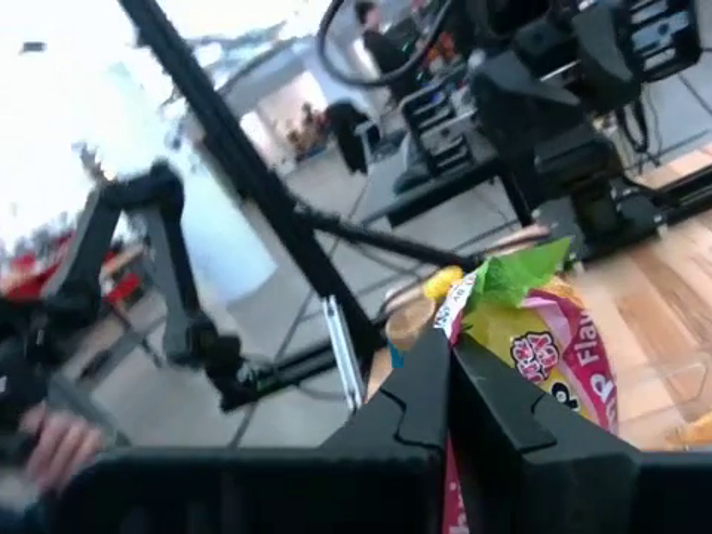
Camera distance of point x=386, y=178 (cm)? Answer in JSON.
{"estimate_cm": 132.3}
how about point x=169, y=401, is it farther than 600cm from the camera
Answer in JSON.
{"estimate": false}
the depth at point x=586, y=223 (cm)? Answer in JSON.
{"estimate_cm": 58.3}
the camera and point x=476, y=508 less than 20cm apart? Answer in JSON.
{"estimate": true}
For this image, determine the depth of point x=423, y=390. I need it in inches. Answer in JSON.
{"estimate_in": 2.9}
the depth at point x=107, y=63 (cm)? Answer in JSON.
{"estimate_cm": 360.4}
